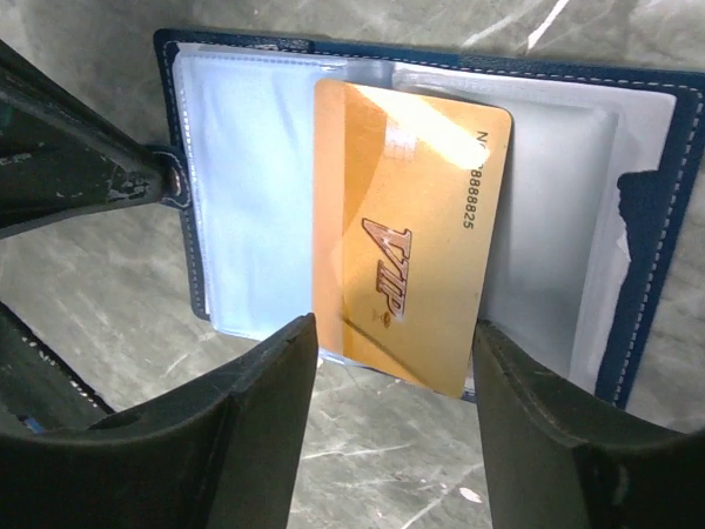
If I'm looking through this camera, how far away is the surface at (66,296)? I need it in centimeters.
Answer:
25.9
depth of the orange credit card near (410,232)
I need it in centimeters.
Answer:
14.2
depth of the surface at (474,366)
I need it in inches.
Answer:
5.7
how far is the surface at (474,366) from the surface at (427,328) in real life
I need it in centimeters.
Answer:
1.7
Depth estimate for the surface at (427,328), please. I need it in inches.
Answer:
5.9
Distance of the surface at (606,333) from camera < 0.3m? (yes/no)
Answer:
Yes.
